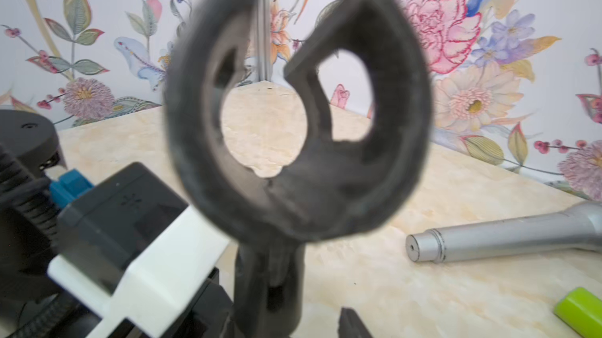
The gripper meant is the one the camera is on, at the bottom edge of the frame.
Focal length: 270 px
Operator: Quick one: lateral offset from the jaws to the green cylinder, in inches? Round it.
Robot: 9 inches to the right.
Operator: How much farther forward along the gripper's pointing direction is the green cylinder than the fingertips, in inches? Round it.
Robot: Around 4 inches.
